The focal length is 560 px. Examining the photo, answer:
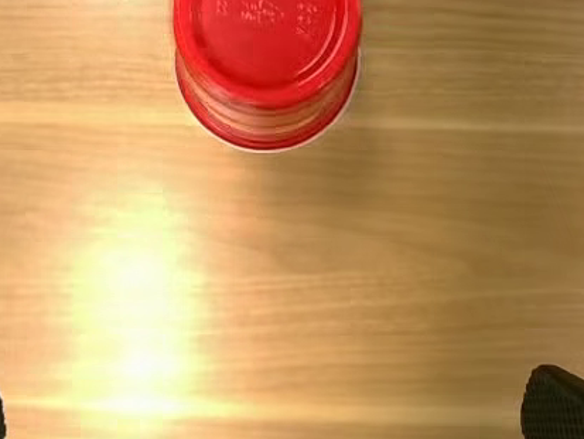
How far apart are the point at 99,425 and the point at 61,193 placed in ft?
0.440

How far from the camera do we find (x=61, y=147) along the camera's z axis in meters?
0.283

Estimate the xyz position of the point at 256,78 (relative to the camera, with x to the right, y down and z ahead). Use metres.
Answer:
(-0.011, -0.045, 0.176)

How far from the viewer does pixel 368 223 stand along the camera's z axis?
299mm

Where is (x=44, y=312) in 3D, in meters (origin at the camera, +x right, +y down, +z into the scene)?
(-0.137, 0.051, 0.298)

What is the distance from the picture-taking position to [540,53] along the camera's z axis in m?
0.288

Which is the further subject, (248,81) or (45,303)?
(45,303)

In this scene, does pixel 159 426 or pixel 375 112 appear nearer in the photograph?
pixel 375 112

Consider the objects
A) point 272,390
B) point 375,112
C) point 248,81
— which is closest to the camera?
point 248,81

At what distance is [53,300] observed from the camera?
0.297 metres

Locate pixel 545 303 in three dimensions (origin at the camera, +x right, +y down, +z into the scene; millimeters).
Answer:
(138, 46, 311)

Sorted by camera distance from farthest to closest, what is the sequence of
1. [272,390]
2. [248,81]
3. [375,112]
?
1. [272,390]
2. [375,112]
3. [248,81]

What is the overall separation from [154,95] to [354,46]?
0.139 meters

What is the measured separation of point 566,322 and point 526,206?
7.0cm

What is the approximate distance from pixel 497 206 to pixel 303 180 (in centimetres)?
10.4

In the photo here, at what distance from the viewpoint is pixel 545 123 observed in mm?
295

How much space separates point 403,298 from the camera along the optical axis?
30.6 cm

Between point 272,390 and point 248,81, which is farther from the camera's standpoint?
point 272,390

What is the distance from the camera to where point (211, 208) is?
0.293m

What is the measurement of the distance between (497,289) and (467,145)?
0.081 m

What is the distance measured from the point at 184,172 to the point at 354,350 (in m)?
0.135

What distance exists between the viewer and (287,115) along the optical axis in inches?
7.87

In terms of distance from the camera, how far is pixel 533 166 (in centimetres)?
29.8
